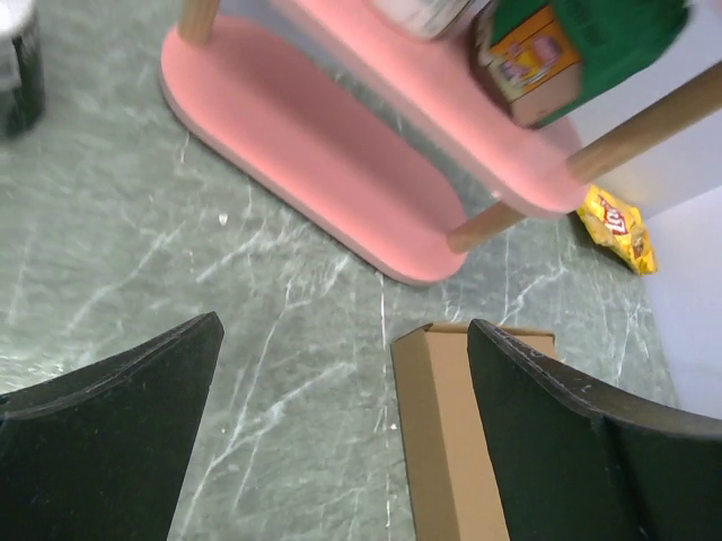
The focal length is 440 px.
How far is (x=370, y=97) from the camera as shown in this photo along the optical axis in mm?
596

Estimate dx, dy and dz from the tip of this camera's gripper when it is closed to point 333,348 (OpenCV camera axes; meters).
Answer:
(-0.019, 0.055, 0.277)

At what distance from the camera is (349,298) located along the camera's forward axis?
459 mm

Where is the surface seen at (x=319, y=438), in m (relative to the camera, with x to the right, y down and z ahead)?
(-0.035, 0.145, 0.386)

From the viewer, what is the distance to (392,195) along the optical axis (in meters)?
0.506

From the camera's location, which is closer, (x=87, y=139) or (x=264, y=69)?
(x=87, y=139)

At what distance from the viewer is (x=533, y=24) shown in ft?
1.033

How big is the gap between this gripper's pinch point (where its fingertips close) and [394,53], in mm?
246

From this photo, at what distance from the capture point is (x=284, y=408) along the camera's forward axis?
0.380 m

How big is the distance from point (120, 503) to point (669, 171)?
36.82 inches

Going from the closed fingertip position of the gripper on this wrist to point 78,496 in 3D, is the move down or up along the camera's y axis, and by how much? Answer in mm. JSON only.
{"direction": "down", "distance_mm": 21}

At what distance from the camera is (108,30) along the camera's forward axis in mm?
424

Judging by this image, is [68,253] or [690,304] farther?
[690,304]

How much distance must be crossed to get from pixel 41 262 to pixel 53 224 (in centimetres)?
3.2

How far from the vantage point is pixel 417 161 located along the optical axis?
555 millimetres

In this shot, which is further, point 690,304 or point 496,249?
point 690,304

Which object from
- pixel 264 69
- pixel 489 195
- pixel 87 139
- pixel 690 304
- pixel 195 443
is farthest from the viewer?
pixel 690 304

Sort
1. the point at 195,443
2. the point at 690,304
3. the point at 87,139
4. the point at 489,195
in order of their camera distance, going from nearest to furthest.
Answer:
the point at 195,443 → the point at 87,139 → the point at 489,195 → the point at 690,304

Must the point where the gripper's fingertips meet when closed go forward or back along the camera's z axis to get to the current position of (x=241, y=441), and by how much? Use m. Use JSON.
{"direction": "forward", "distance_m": 0.202}

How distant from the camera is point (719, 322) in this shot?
0.745 meters

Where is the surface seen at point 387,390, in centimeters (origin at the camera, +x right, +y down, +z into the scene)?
(2.8, 11.7, 44.1)

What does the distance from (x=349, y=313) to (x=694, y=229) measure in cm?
74.0

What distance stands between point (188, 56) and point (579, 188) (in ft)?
1.280

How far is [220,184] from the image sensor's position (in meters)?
0.427

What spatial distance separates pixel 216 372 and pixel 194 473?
0.252 feet

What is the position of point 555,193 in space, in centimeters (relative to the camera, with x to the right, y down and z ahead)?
(16.4, -6.7, 36.8)

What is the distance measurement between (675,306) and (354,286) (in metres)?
0.685
